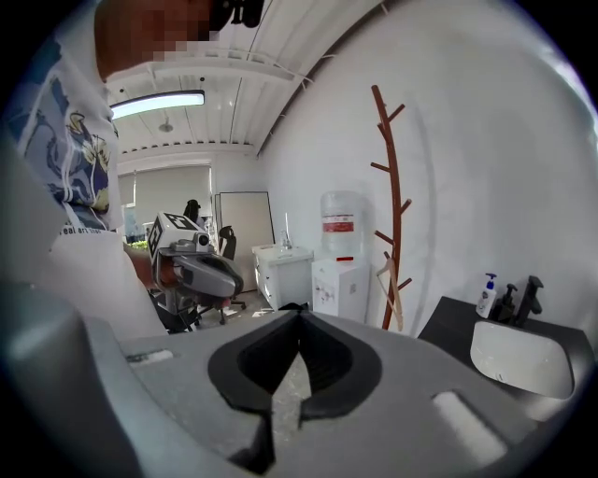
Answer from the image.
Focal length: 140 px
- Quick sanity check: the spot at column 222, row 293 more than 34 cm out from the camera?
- No.
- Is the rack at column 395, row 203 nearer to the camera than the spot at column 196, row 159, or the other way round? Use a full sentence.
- Between the rack at column 395, row 203 and the spot at column 196, row 159, the nearer to the camera turns out to be the rack at column 395, row 203.
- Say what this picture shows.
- A fisheye view from a gripper shows a white room with a person on the left holding another gripper device, a water dispenser, a wooden coat stand and a sink.
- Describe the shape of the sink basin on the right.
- Rectangular with rounded corners
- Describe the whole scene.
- A grey gripper with black jaws fills the foreground of a bright room with white walls and a white ceiling. A person in a patterned top stands on the left, holding a similar grey device. Along the wall are a white cabinet, a water dispenser with a large bottle, a reddish-brown coat stand and a white sink set in a black counter.
